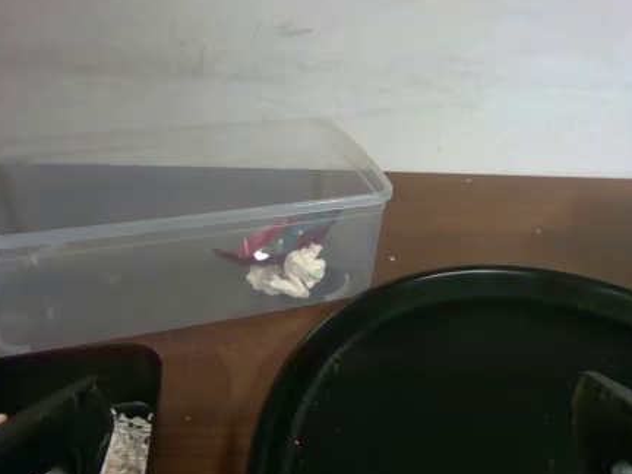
distance the spot at pixel (117, 211) to the spot at pixel (417, 373) (centimetres): 32.4
distance the spot at pixel (392, 297) to the spot at pixel (499, 449) (centimetres): 13.5
Distance (the spot at pixel (326, 68), the spot at pixel (448, 373)) (centimetres): 39.1
nearer to lens (the spot at pixel (499, 449) / the spot at pixel (448, 373)): spot at pixel (499, 449)
